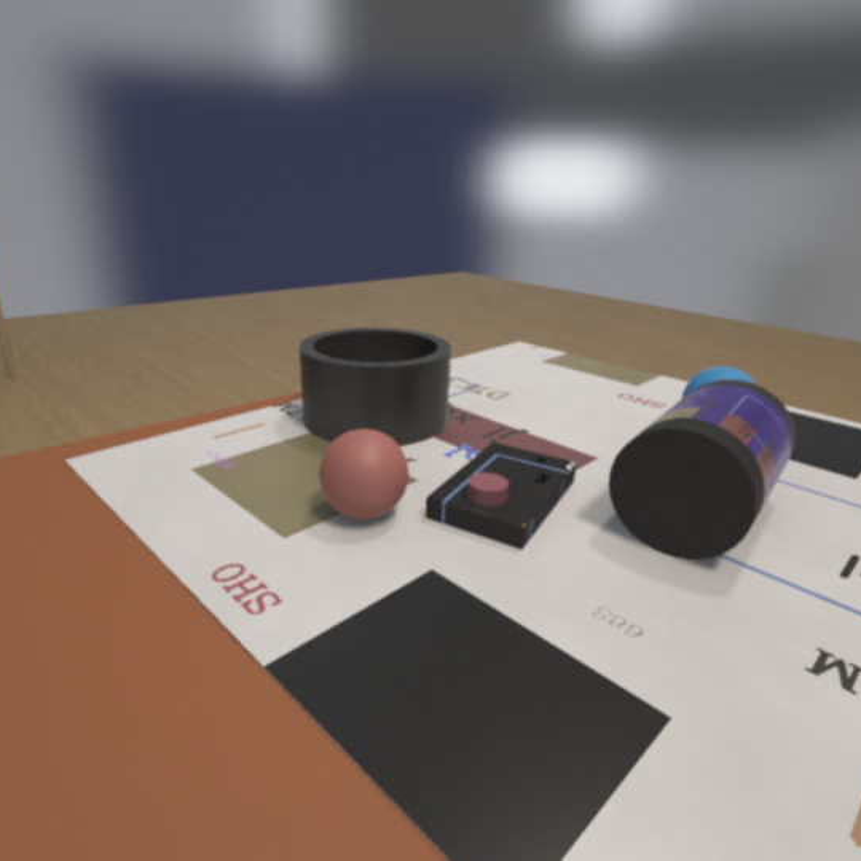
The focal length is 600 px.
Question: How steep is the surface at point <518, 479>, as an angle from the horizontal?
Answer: 0 deg.

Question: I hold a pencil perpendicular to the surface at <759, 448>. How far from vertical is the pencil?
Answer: 49 deg.

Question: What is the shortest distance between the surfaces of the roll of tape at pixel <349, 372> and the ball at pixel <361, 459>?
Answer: 5.2 centimeters.

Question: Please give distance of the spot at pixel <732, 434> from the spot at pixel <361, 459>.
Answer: 14.7 centimeters.

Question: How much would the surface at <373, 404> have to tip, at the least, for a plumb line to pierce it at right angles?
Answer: 90 deg.

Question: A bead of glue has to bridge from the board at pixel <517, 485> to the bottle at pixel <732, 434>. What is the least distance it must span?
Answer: 2.6 centimeters.

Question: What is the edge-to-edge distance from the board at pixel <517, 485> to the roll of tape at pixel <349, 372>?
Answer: 4.3 centimeters.

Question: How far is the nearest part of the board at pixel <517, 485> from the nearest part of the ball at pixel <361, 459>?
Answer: 1.0 centimeters.

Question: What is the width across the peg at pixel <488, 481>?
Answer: 1.8 centimeters.

